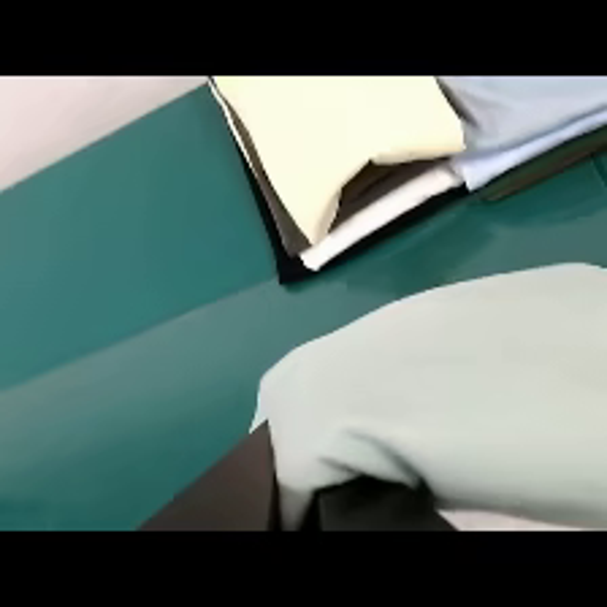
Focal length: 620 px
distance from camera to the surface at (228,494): 11.7 centimeters.
